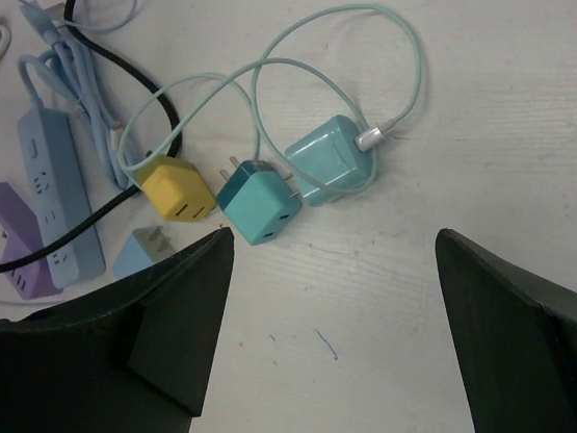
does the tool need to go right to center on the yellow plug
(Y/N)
N
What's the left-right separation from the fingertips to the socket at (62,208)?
9.8 inches to the left
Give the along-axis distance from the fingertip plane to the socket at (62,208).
5.5 inches
